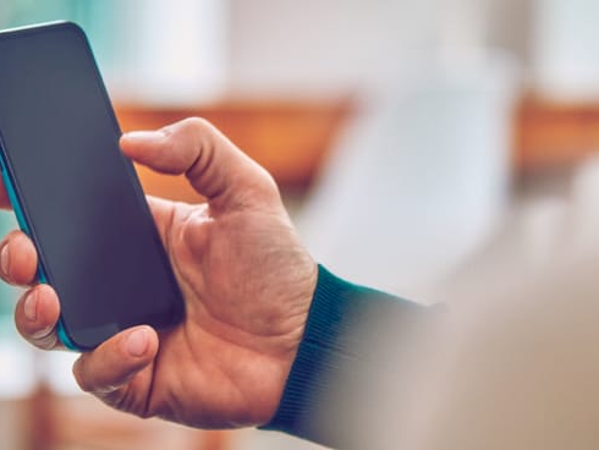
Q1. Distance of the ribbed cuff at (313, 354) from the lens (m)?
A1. 0.83 meters

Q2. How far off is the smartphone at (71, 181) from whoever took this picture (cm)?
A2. 81 centimeters

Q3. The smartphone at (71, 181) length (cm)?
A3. 15 centimeters

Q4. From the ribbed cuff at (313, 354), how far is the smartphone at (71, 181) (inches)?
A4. 6 inches

